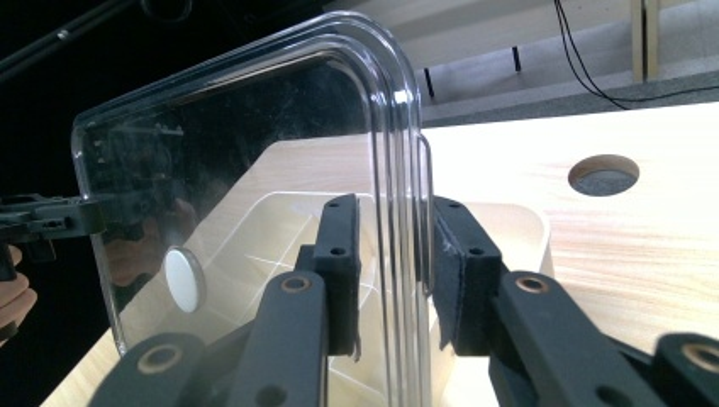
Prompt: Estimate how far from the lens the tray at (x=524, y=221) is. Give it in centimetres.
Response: 23.1 cm.

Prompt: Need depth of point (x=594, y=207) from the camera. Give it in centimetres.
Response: 28.6 cm.

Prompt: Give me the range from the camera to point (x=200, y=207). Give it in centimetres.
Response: 23.3 cm.

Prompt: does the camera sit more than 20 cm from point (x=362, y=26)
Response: No.

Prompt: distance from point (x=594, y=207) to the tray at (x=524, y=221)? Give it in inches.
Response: 3.8 in.

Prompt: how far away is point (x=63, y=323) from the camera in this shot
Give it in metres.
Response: 1.094 m.

